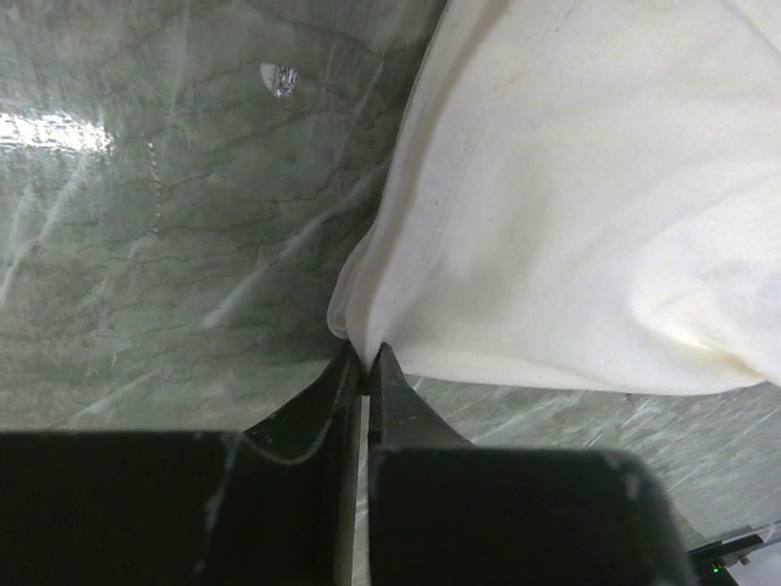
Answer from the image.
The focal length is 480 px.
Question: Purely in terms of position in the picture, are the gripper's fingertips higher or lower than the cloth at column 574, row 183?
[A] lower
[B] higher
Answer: A

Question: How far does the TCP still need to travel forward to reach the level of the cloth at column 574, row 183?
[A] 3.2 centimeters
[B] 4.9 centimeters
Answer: A

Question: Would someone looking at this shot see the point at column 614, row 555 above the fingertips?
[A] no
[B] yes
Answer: A

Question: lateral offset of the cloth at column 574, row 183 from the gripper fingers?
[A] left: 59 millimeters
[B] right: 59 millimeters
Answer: B

